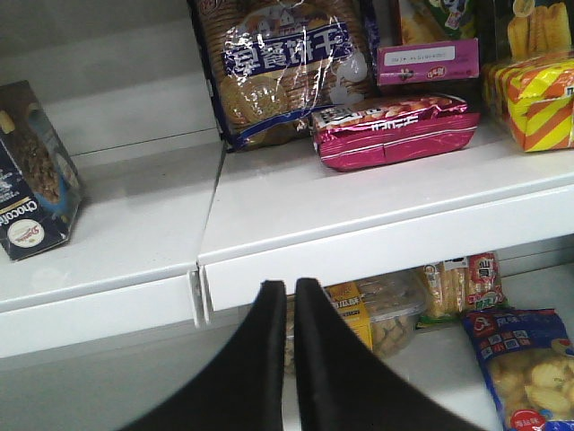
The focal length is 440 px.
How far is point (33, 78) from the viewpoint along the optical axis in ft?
1.839

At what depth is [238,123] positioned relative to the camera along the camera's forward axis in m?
0.499

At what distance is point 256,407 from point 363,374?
0.020m

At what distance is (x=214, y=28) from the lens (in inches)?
19.11

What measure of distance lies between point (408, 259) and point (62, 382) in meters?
0.619

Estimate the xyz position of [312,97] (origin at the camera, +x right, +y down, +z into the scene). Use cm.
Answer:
(2.8, -11.5, 48.8)

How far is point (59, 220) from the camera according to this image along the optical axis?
35.5 cm

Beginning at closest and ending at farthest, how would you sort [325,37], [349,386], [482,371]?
[349,386], [325,37], [482,371]

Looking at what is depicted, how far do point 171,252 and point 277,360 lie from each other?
239mm

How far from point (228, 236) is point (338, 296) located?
0.307 metres

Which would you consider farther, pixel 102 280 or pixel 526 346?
pixel 526 346

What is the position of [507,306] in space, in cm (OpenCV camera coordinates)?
(29.8, 14.2, 60.7)

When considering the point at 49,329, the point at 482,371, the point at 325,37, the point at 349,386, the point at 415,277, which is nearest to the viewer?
the point at 349,386

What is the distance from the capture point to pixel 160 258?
299 mm

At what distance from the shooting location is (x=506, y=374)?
1.605ft

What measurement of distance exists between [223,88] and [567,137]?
1.103 ft

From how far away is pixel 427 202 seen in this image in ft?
0.906

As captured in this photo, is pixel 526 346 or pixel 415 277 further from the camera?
pixel 415 277

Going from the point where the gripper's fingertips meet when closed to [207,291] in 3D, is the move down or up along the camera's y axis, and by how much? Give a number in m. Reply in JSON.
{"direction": "down", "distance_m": 0.025}

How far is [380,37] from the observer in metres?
0.541

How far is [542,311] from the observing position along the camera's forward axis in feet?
1.857

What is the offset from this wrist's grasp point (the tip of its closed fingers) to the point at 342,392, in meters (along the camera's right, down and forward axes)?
(0.008, -0.001, -0.053)

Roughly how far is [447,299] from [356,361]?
582 mm

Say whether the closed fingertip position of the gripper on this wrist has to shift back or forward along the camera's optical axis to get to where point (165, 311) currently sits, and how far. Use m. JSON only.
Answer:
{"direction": "forward", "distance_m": 0.159}

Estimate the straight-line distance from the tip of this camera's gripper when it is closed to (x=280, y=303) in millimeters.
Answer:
21

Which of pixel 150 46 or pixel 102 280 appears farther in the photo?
pixel 150 46

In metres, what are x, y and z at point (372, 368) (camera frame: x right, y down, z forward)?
(0.015, 0.028, 0.076)
